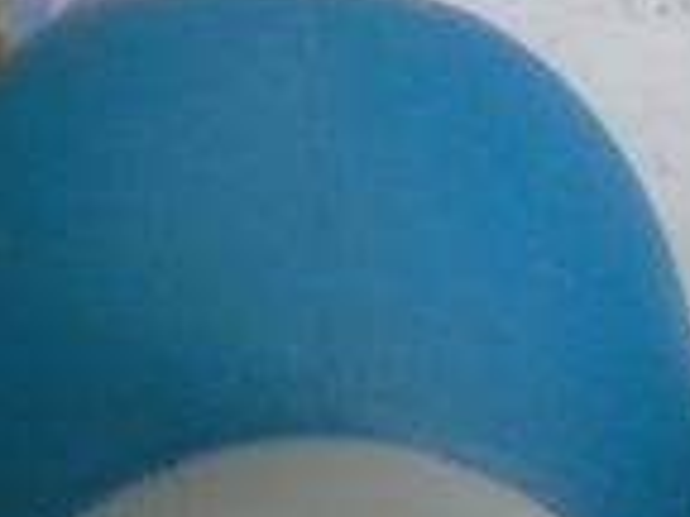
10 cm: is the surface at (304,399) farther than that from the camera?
nope
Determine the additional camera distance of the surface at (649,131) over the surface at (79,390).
39.8 cm
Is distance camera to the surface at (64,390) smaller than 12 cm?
yep
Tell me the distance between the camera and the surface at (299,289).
6.9 cm
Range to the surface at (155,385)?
6.6 cm
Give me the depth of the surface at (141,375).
6.6 cm
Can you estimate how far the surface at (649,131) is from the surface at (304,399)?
42.0 cm
